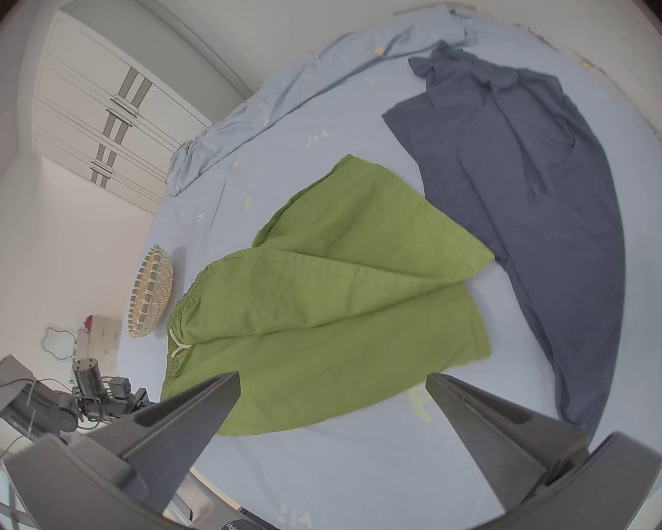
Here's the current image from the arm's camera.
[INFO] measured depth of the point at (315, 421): 19 cm
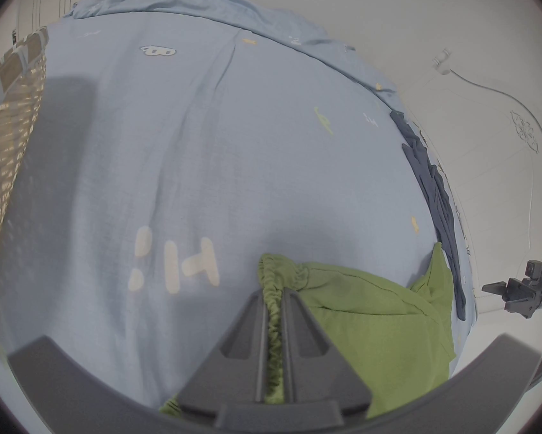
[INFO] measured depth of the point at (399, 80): 77 cm
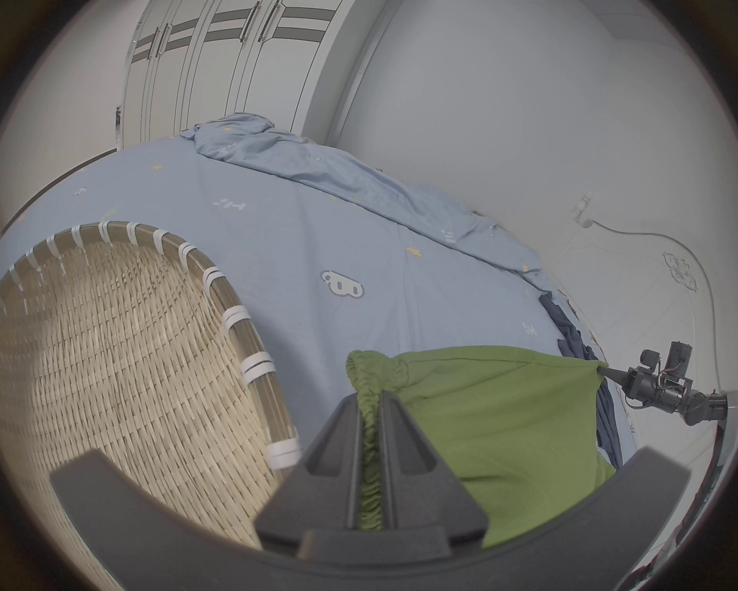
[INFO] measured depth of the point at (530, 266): 60 cm
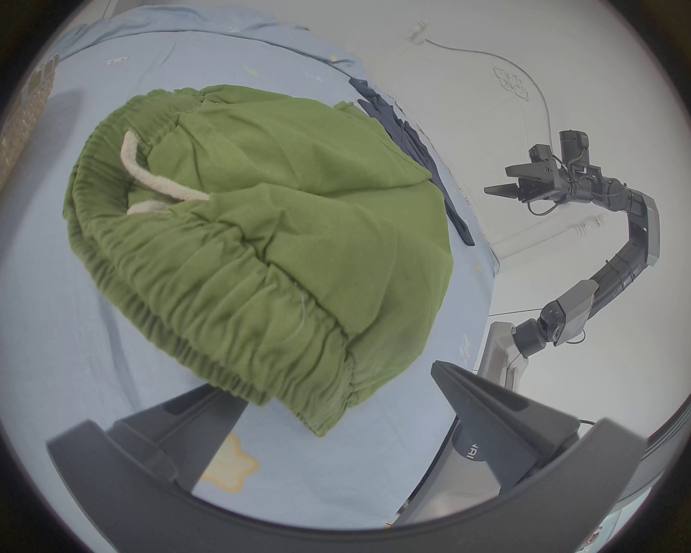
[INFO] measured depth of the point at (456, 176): 73 cm
